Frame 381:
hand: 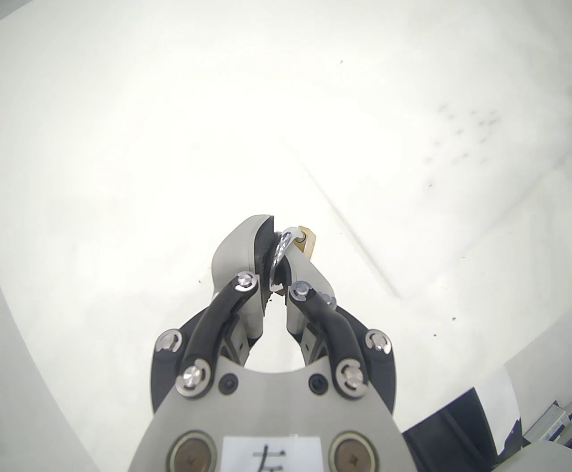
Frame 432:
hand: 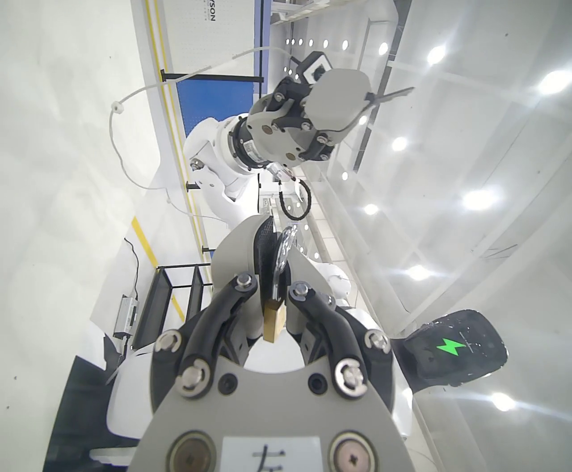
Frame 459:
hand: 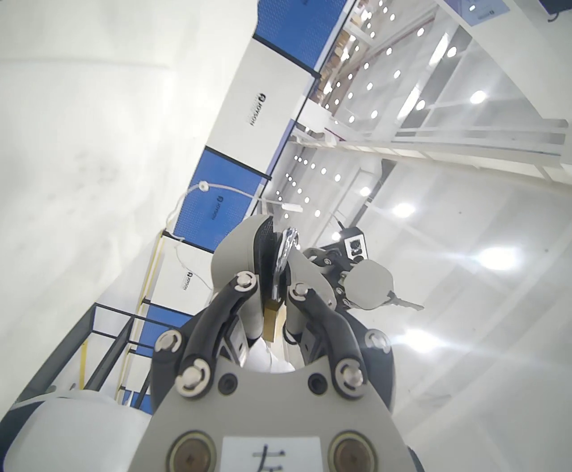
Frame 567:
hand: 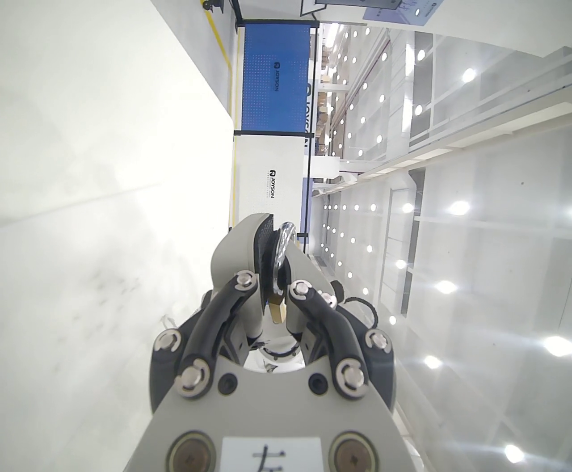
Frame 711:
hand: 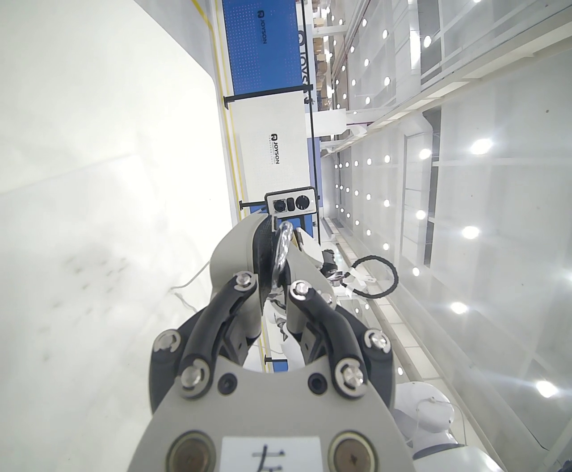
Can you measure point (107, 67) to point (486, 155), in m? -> Around 4.911 m
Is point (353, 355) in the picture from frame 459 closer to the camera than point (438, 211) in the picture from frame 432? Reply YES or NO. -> YES
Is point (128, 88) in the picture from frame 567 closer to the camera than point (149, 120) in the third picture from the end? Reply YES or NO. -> YES
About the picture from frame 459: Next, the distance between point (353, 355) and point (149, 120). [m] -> Around 0.314 m
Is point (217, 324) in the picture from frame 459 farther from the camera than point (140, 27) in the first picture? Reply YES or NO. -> NO
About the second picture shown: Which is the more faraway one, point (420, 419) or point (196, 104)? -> Point (420, 419)
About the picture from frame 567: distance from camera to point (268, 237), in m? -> Around 0.127 m
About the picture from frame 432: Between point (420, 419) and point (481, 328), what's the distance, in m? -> Around 4.870 m
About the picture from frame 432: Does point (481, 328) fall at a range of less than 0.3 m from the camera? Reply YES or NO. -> NO
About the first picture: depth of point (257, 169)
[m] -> Around 0.200 m
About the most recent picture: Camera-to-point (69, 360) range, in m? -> Around 0.179 m
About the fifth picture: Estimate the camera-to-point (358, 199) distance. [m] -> Around 7.251 m
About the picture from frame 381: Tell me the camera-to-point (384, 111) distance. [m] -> Around 0.206 m
